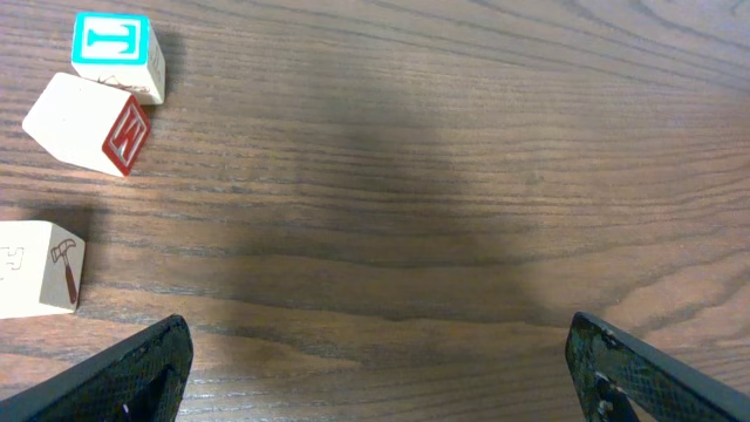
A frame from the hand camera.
Relative to the gripper, how far over to the left or right is the pale cube near (42, 250), in mm? Answer in a sentence.
I'd say 120 millimeters to the left.
How much more forward travel do the fingers need to be level with the pale cube near (42, 250), in mm? Answer in a sentence.
That'd be 46 millimeters.
